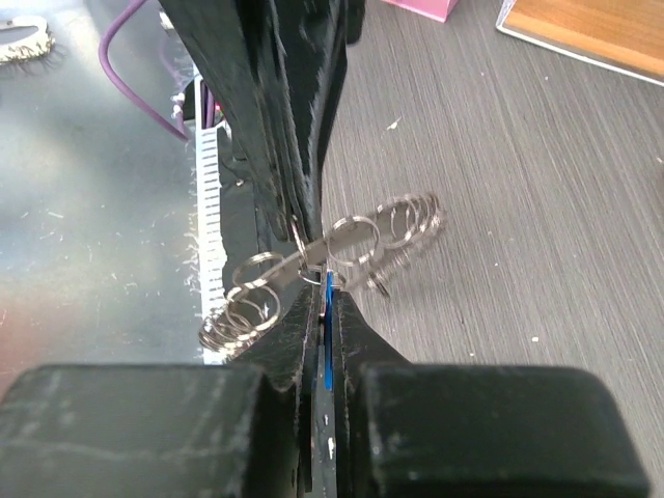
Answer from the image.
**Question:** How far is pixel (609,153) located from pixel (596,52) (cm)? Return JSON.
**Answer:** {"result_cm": 12.6}

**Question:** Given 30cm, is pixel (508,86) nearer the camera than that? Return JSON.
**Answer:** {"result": false}

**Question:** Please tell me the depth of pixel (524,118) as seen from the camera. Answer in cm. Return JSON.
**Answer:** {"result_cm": 45.9}

